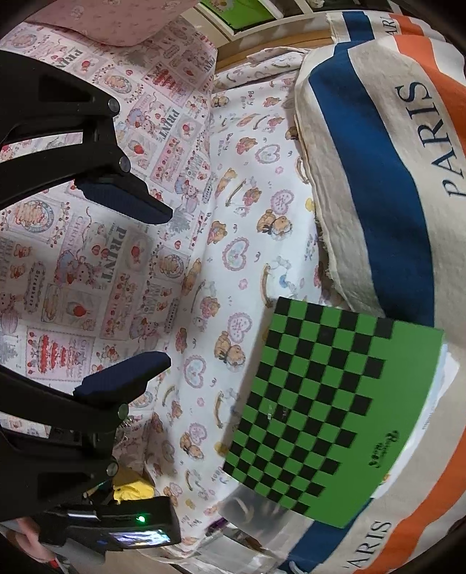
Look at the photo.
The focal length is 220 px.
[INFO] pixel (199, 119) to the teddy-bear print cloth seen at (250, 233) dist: 0.188 metres
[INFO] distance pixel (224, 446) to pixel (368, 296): 0.214 metres
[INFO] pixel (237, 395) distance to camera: 0.191 metres
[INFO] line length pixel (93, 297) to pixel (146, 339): 0.086 metres
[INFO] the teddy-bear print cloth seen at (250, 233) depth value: 0.223 metres
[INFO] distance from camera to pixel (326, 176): 0.181 metres
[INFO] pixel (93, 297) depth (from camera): 0.181 metres
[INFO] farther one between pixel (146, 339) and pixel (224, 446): Pixel (146, 339)
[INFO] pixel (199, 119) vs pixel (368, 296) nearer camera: Pixel (368, 296)
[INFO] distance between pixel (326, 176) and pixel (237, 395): 0.228 metres
